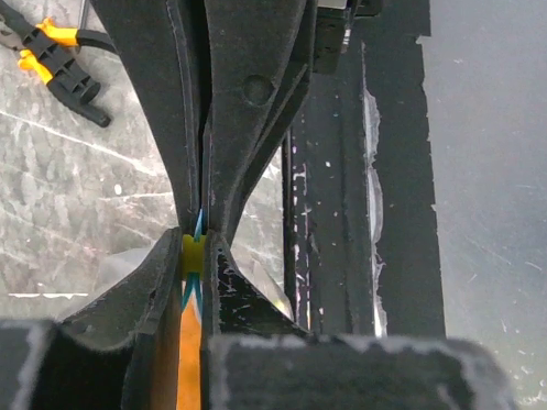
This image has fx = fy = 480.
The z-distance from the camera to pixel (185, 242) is 13.4 cm.
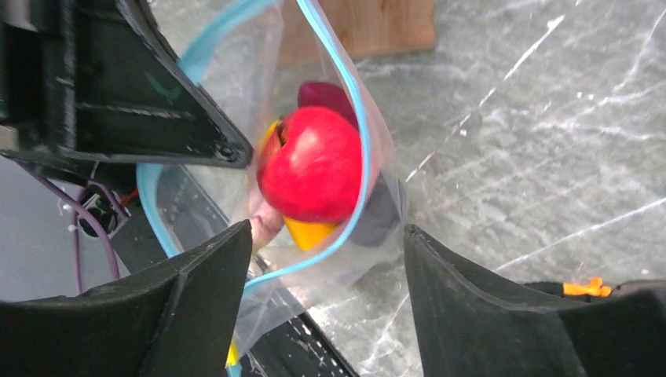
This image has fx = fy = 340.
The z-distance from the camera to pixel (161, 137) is 16.9 cm.
